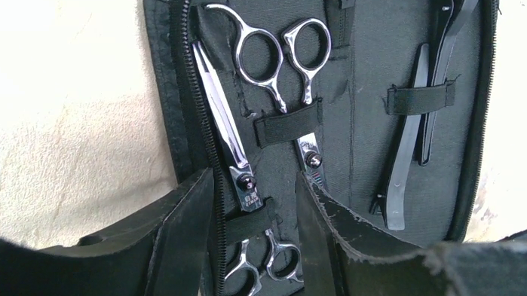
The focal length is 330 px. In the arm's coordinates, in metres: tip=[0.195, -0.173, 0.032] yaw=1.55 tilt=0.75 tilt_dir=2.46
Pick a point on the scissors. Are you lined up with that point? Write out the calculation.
Scissors: pixel (245, 183)
Going straight down, the gripper lands at: (241, 167)
Error right in the image ≈ 0.001 m
Error up in the image ≈ -0.009 m
Image right, in the arm's axes = (cos(yaw), sin(yaw)) = (cos(1.55), sin(1.55)) = (0.021, 1.000)
Image up, in the arm's axes = (-sin(yaw), cos(yaw)) = (-1.000, 0.021)
Move = error right · image right + error up · image up = 0.001 · (0.021, 1.000) + (-0.009) · (-1.000, 0.021) = (0.009, 0.001) m
Target = tip + move = (0.195, -0.173) + (0.009, 0.001) = (0.204, -0.172) m
Distance to move = √(0.009² + 0.001²) = 0.009 m
Lined up (within 0.02 m)? 0.009 < 0.02, so yes
